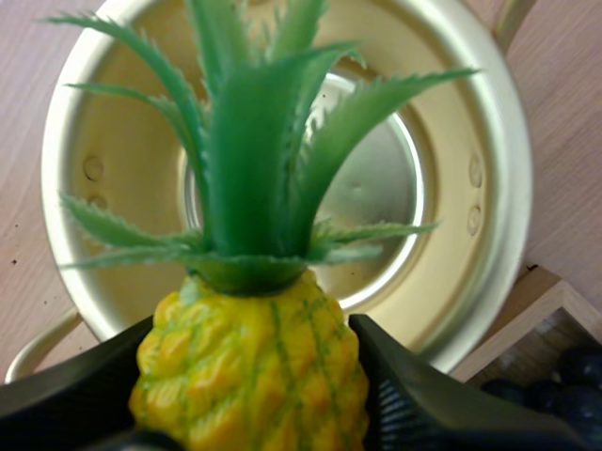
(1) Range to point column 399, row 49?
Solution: 11.4 cm or so.
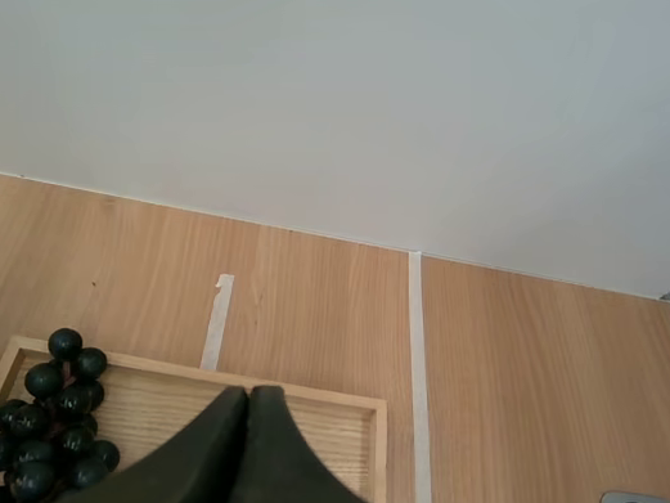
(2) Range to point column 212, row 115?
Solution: 35.3 cm or so.
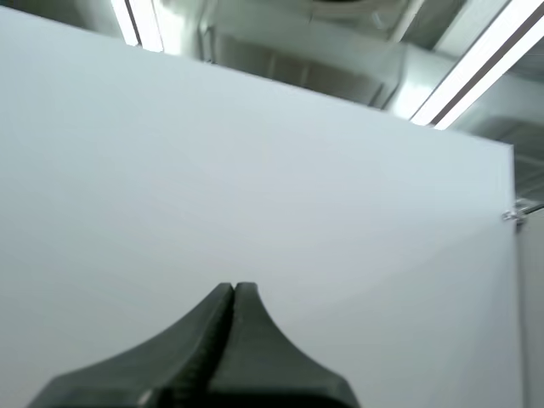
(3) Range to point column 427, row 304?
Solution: 52.8 cm or so.
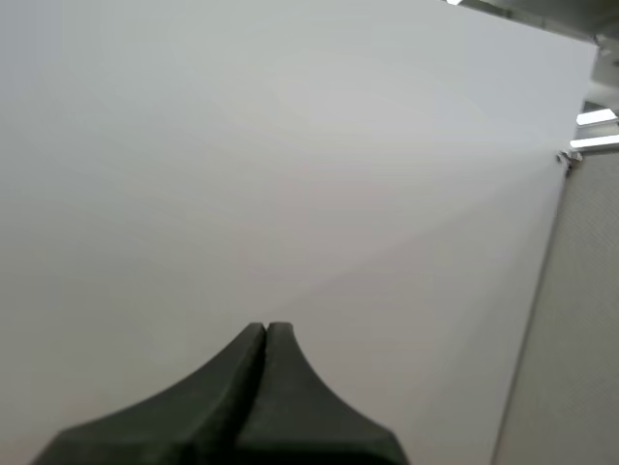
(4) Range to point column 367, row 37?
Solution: 44.6 cm or so.
